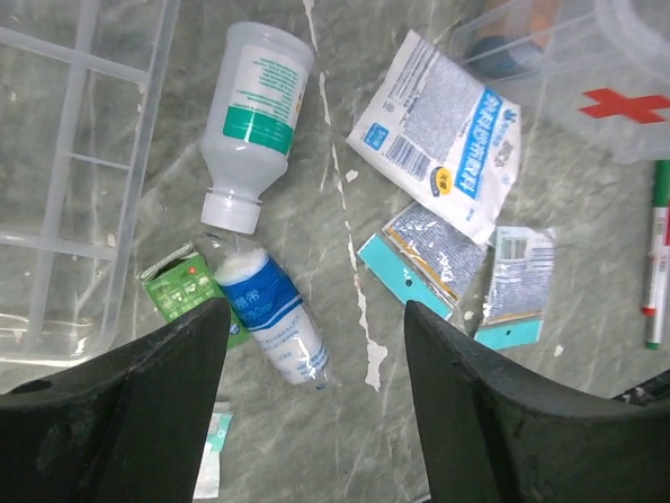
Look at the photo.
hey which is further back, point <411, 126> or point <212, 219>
point <411, 126>
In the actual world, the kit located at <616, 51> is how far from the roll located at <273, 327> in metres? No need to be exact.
0.22
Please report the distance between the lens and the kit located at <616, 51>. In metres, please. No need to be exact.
0.21
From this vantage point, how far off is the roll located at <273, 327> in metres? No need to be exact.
0.24
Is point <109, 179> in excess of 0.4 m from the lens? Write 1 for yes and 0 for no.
0
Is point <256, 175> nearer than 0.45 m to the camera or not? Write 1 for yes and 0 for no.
1
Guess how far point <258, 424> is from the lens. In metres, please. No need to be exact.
0.28
